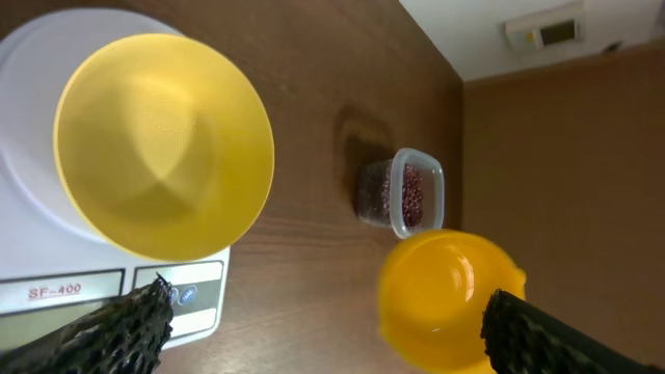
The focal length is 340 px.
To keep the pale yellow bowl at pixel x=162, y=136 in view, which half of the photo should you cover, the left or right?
right
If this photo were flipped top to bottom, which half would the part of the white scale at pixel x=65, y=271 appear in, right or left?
left
